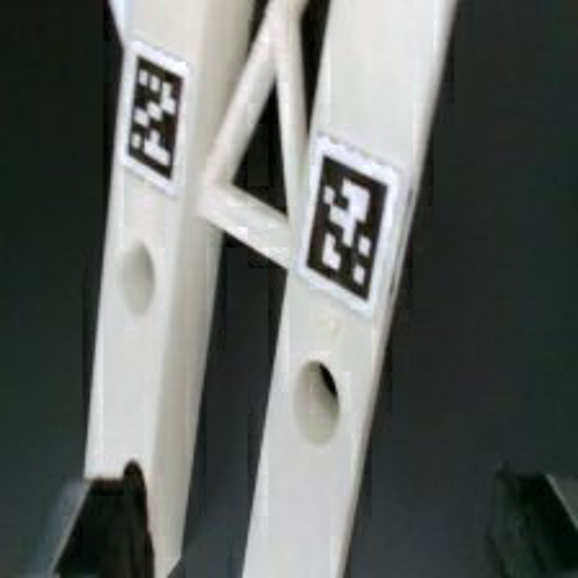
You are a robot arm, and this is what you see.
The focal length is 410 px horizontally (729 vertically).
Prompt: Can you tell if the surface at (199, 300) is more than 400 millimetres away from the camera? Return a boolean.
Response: false

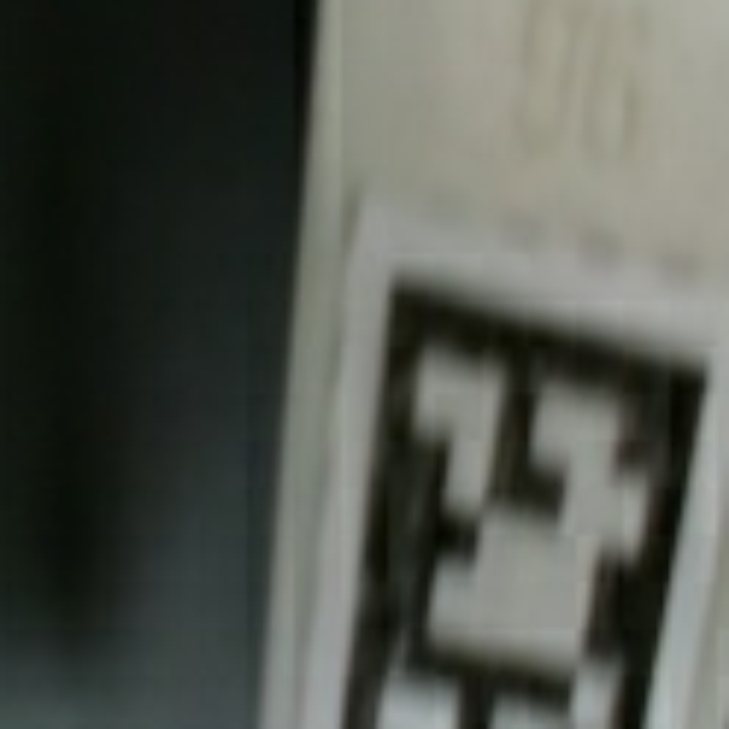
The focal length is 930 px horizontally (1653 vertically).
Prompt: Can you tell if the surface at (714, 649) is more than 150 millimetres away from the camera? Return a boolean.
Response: false

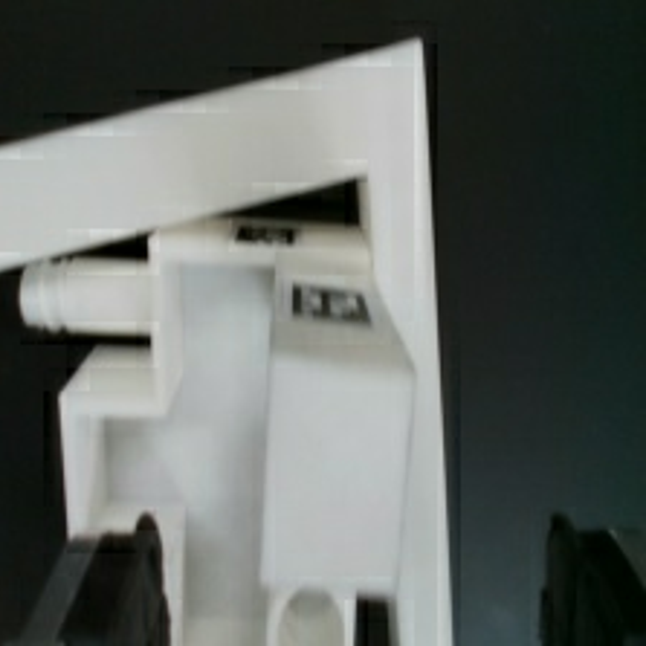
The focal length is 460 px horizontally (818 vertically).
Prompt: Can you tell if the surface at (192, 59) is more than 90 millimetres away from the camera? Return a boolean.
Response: true

